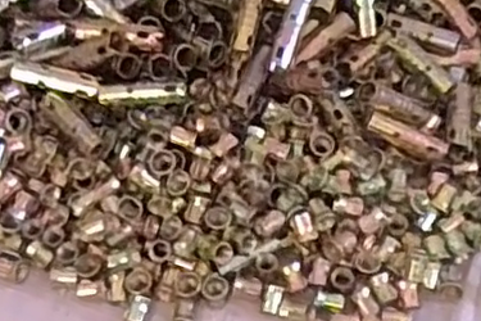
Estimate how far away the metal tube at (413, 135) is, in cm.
36.7
